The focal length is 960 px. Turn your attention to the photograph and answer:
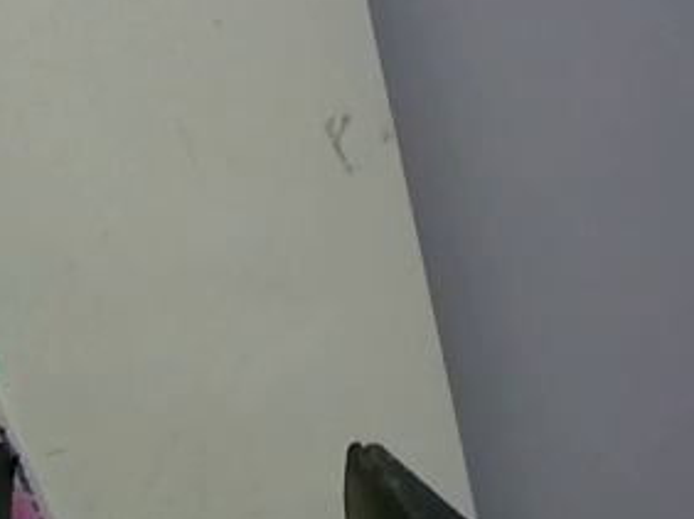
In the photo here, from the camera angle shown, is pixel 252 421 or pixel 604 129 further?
pixel 604 129

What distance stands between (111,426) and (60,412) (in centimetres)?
3.2

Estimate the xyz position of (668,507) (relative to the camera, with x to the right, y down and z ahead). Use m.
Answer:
(0.234, 0.183, 0.724)

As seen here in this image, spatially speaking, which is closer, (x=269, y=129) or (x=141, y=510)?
(x=141, y=510)

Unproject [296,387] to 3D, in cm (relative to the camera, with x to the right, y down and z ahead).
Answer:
(-3.1, 7.8, 57.9)

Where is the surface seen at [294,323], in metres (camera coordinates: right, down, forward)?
(-0.034, 0.040, 0.594)

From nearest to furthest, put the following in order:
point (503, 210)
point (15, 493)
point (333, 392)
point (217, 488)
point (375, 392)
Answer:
point (15, 493) → point (217, 488) → point (333, 392) → point (375, 392) → point (503, 210)

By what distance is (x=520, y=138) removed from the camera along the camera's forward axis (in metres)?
0.777

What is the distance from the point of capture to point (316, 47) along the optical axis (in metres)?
0.694

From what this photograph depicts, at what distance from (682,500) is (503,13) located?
1.296 feet

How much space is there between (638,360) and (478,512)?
181 mm

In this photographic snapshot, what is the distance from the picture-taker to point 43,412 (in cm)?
41.1

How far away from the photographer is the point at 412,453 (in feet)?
2.229

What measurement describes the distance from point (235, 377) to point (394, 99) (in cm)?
37.4

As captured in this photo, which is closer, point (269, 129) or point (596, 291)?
point (269, 129)

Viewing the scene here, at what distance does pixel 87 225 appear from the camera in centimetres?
46.1

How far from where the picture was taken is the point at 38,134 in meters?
0.447

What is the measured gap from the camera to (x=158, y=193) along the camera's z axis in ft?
1.681

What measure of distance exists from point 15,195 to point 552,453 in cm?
49.3

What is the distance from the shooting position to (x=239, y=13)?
620 mm

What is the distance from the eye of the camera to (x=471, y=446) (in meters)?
0.796

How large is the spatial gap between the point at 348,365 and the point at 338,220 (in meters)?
0.102

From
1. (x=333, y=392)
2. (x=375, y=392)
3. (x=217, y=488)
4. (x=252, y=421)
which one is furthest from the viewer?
(x=375, y=392)
